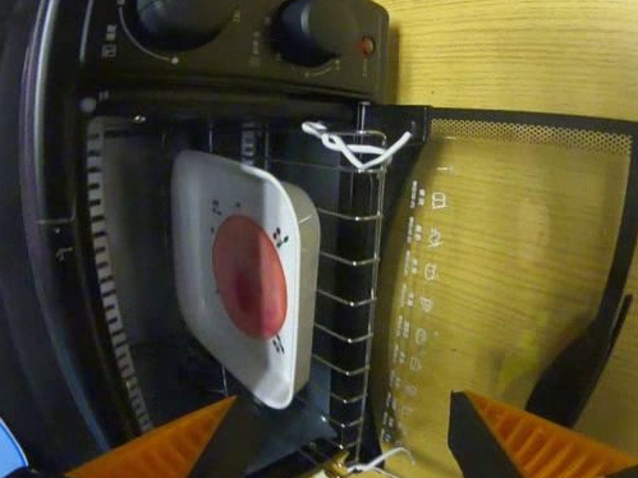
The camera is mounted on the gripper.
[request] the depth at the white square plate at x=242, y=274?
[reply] 22.6 centimeters.
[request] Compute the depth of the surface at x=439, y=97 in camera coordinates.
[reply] 22.7 centimeters.
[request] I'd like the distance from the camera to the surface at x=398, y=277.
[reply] 26.6 centimeters.
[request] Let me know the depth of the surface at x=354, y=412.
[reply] 24.6 centimeters.
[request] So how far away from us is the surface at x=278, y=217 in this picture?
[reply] 19.1 centimeters.
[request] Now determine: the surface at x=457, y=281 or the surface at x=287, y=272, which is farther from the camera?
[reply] The surface at x=457, y=281.
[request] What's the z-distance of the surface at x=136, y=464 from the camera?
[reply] 9.5 centimeters.
